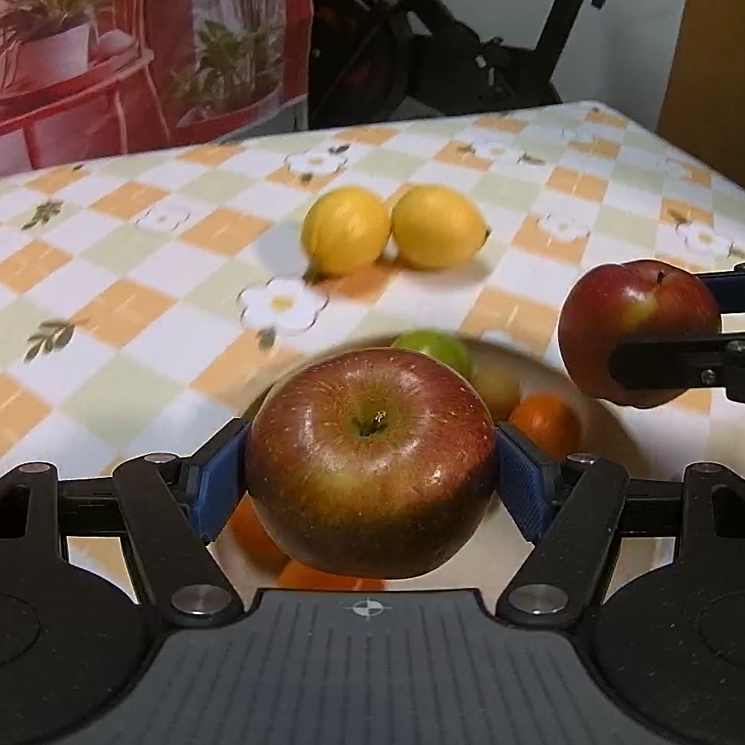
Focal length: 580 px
Suppose the brownish-red apple @ (646, 298) slid a tiny bit left within the picture. Would its on-screen distance from the brownish apple @ (370, 456) grow? Answer: No
If this photo were mirrored left-to-right, would the brownish apple @ (370, 456) appear on the right or left of the brownish-red apple @ (646, 298)? Answer: Right
First claim: the brownish apple @ (370, 456) is closer to the camera than the brownish-red apple @ (646, 298). Second claim: the brownish-red apple @ (646, 298) is closer to the camera than the brownish apple @ (370, 456). Which should be rejected, the first claim or the second claim? Answer: The second claim
